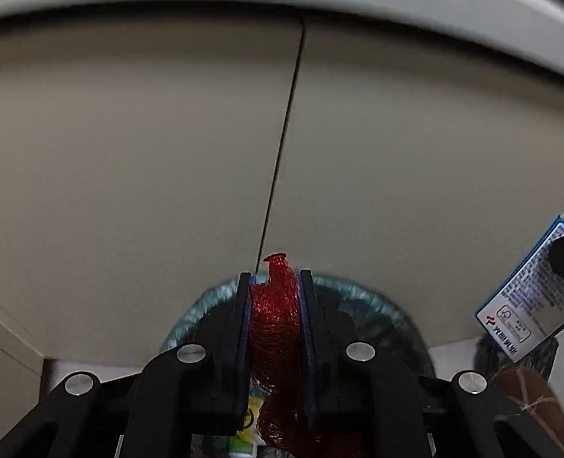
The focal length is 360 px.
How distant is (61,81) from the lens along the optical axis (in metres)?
0.18

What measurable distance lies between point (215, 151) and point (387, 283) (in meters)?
0.29

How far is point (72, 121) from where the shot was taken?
0.21 meters

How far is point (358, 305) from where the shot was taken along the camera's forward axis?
1.286 ft

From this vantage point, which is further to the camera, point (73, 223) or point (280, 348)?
point (73, 223)

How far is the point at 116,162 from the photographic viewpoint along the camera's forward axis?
0.24 metres

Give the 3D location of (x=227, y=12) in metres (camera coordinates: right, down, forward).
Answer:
(-0.029, -0.115, 0.169)

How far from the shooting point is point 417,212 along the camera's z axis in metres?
0.33

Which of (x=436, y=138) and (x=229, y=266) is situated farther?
(x=229, y=266)

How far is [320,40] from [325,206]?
0.500ft

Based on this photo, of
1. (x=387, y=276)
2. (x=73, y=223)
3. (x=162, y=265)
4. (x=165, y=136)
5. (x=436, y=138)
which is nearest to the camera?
(x=165, y=136)

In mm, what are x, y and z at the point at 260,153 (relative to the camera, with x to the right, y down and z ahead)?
(-15, -54, 256)

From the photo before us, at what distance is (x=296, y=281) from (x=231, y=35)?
0.473 ft

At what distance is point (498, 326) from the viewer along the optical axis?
161mm

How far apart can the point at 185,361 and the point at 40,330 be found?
0.59m

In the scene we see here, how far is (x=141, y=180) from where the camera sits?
0.26 metres

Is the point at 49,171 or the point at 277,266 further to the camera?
the point at 49,171

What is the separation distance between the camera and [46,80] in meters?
0.18

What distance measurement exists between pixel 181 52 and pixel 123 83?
0.137ft

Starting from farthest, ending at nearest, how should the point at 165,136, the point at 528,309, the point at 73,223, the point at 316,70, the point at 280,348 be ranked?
the point at 73,223 > the point at 165,136 > the point at 316,70 > the point at 528,309 > the point at 280,348

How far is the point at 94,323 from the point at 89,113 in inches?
15.09

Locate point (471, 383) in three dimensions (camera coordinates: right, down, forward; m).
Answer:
(0.041, 0.035, 0.067)

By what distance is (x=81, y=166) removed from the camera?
9.44 inches
